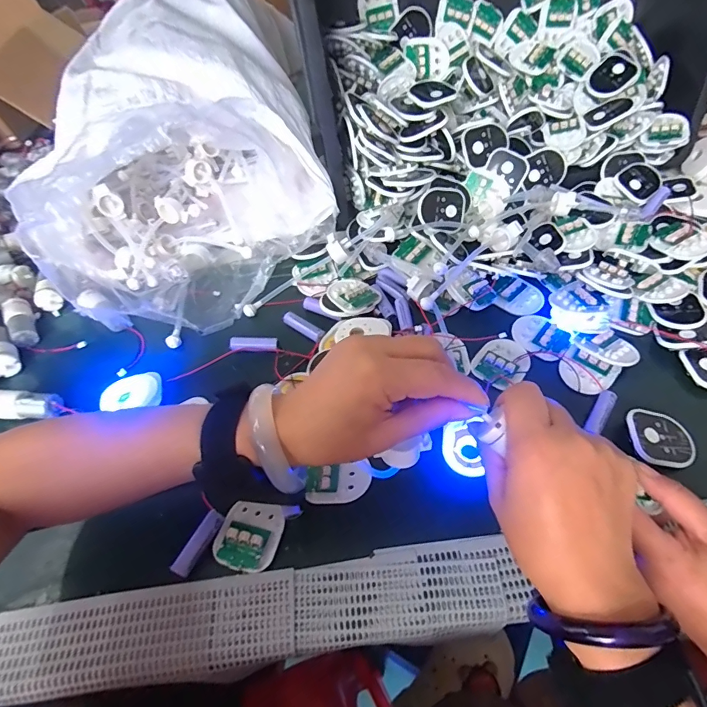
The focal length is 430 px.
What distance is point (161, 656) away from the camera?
11.67 inches

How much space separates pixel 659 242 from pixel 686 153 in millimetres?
184

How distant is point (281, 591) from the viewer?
0.32m

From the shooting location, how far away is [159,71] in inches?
19.85

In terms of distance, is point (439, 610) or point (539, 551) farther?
point (439, 610)

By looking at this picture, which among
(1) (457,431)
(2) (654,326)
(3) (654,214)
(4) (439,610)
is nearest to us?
(4) (439,610)

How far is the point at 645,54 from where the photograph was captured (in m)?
0.55

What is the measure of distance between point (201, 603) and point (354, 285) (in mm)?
327

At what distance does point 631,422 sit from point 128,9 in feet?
2.58

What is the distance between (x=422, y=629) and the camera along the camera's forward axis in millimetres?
294

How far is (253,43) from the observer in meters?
0.58

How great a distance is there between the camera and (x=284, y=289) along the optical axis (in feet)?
1.65

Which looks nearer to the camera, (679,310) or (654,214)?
(679,310)

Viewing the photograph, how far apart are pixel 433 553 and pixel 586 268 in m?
0.34

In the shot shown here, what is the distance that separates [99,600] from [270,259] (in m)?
0.35

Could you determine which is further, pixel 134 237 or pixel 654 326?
pixel 134 237

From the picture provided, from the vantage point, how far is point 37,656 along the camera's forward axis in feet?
1.00

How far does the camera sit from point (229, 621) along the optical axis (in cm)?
30.6

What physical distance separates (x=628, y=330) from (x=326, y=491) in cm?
34.0

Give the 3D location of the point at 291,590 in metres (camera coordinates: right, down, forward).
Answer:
(-0.045, 0.176, 0.315)

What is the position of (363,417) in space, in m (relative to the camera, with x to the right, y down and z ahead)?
(0.006, 0.036, 0.237)

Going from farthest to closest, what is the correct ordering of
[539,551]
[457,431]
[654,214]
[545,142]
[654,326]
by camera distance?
1. [545,142]
2. [654,214]
3. [654,326]
4. [457,431]
5. [539,551]

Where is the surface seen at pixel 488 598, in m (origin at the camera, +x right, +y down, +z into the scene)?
(0.098, 0.177, 0.300)
